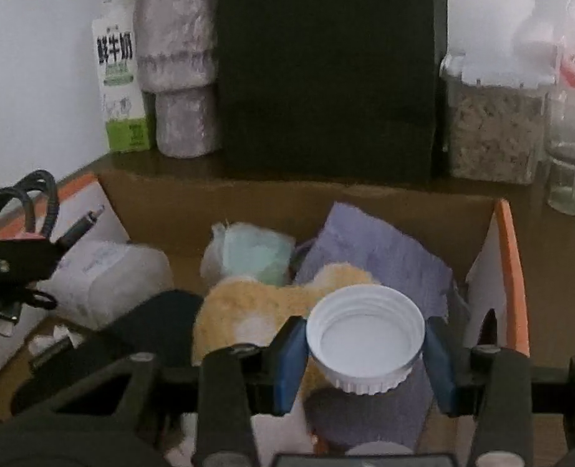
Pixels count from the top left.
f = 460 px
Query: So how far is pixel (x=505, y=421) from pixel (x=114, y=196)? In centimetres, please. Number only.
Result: 38.0
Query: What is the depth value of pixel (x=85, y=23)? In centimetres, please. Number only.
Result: 71.2
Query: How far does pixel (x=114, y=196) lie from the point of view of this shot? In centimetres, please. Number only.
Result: 38.8
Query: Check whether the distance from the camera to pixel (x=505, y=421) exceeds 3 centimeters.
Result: yes
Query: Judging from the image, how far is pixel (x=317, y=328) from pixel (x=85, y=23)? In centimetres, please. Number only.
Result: 79.3
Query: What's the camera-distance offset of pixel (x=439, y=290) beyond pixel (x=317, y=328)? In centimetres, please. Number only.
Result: 13.4
